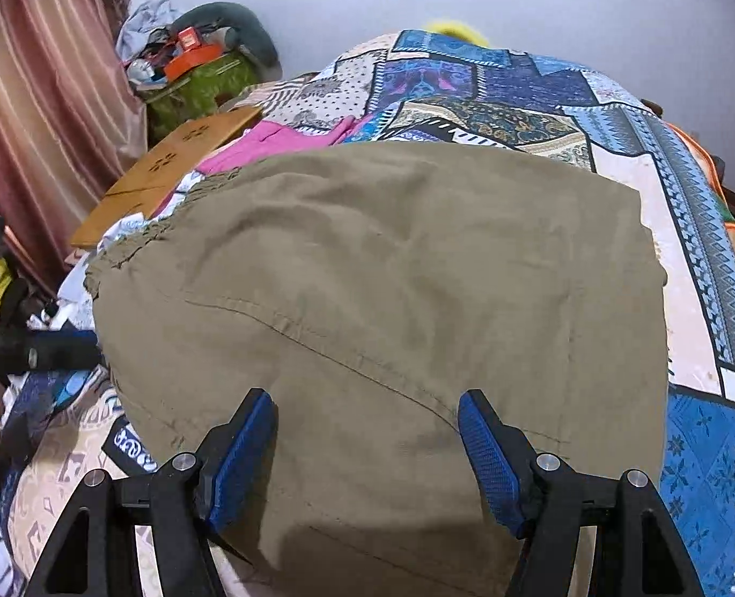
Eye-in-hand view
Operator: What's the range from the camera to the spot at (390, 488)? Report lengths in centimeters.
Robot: Seen from the camera, the spot at (390, 488) lies at a depth of 10.0 cm.
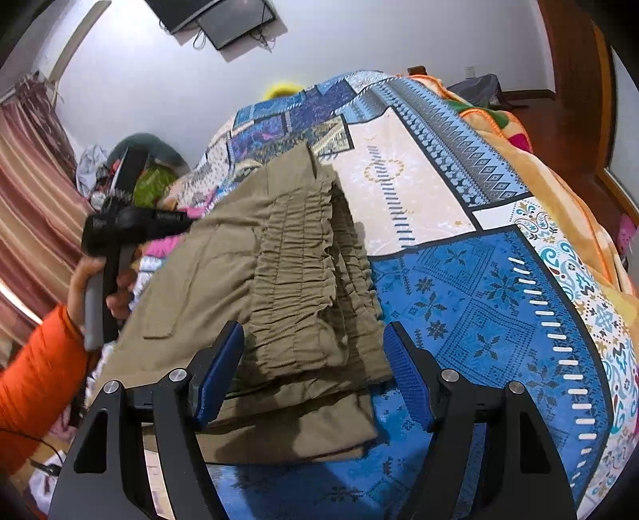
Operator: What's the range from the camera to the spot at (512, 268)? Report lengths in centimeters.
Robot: Seen from the camera, the spot at (512, 268) lies at a depth of 14.1 cm.
